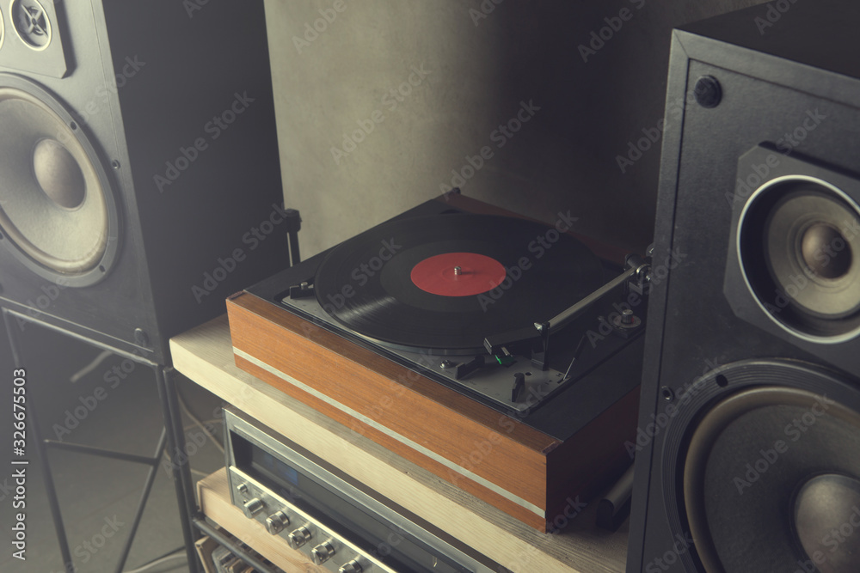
> Of pixel (768,365) and the turntable, which is a longer way from the camera?
1) the turntable
2) pixel (768,365)
1
> Of the red record label and pixel (688,227), which is a longer way from the camera?
1) pixel (688,227)
2) the red record label
2
> Of the vinyl record and pixel (703,78), which is a longer way from the camera?
1) the vinyl record
2) pixel (703,78)
1
> How far would I have to move to get from pixel (688,227) to the turntable seen at (464,351) in a straight line?
1) 0.32 metres
2) 0.10 metres
3) 0.18 metres
4) 0.59 metres
1
